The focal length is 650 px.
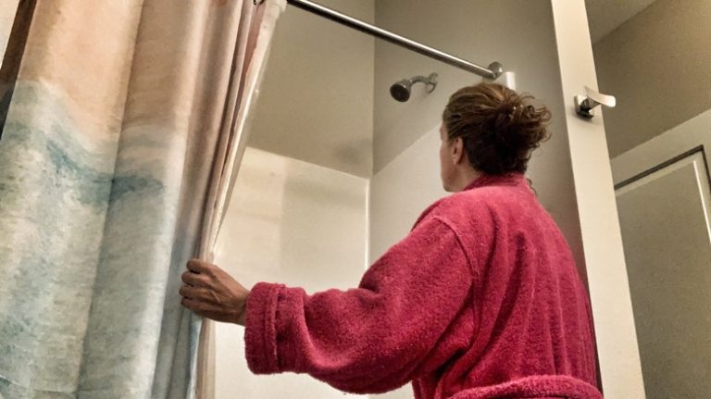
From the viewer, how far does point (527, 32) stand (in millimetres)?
1451

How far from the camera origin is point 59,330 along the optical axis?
0.84 metres

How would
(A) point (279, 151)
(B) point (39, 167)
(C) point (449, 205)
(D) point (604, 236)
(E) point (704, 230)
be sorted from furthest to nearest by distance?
(A) point (279, 151) → (E) point (704, 230) → (D) point (604, 236) → (C) point (449, 205) → (B) point (39, 167)

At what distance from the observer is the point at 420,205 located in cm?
174

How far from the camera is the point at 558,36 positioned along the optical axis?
1330 mm

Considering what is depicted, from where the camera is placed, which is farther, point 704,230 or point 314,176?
point 314,176

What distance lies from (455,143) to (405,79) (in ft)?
2.58

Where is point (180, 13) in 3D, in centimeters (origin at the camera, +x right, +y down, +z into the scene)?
(-29, -30, 106)

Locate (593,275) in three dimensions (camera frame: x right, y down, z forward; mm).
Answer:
(416, 133, 1133)

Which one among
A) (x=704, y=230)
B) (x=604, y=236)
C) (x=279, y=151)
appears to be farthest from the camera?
(x=279, y=151)

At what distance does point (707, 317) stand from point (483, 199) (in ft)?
2.81

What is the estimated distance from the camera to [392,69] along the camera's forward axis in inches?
82.0

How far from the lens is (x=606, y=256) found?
117 centimetres

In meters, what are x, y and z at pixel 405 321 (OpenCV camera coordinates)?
(0.07, 0.16, 0.86)

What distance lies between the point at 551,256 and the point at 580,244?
0.19m

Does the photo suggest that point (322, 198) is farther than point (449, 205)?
Yes

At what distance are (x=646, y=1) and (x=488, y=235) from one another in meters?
1.39

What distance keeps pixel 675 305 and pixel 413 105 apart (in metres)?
0.87

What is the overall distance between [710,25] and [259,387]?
1.54 m

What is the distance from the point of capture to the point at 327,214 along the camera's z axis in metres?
1.90

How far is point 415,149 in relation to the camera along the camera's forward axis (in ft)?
5.96

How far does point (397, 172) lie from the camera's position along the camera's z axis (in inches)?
73.8

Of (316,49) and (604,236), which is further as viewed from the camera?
(316,49)
